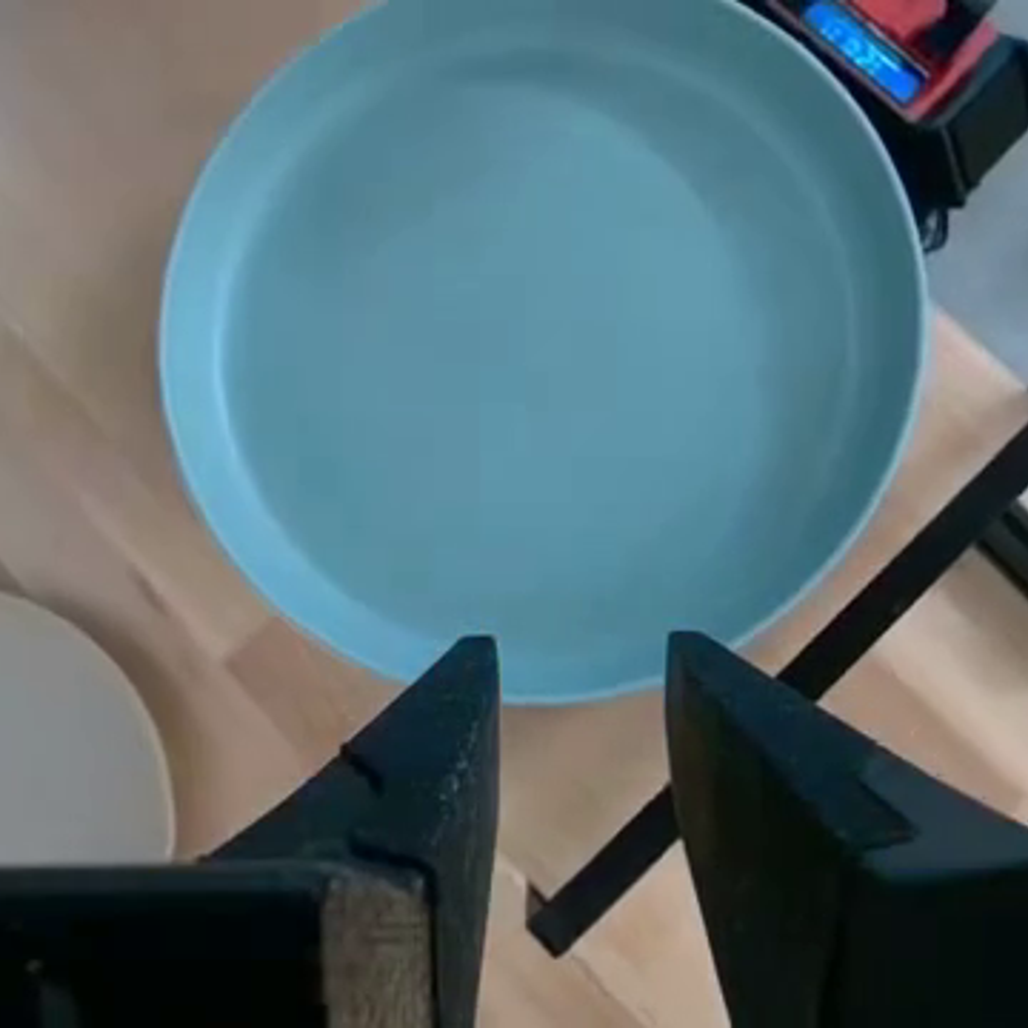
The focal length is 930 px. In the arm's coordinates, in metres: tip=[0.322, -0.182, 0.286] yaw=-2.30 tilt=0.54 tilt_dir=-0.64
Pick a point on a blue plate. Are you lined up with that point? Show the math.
Blue plate: pixel (546, 284)
Spot straight below the gripper: (570, 680)
Error right in the picture: about -0.005 m
Error up in the picture: about 0.107 m
Picture right, in the arm's axes = (cos(yaw), sin(yaw)) = (cos(-2.30), sin(-2.30)) = (-0.666, -0.746)
Picture up, in the arm's axes = (-sin(yaw), cos(yaw)) = (0.746, -0.666)
Move = error right * picture right + error up * picture up = -0.005 * (-0.666, -0.746) + 0.107 * (0.746, -0.666) = (0.083, -0.068) m
Target = tip + move = (0.322, -0.182) + (0.083, -0.068) = (0.405, -0.250) m
Length of the move = sqrt(0.083^2 + (-0.068)^2) = 0.107 m
Lined up (within 0.02 m)? 0.107 >= 0.02, so no
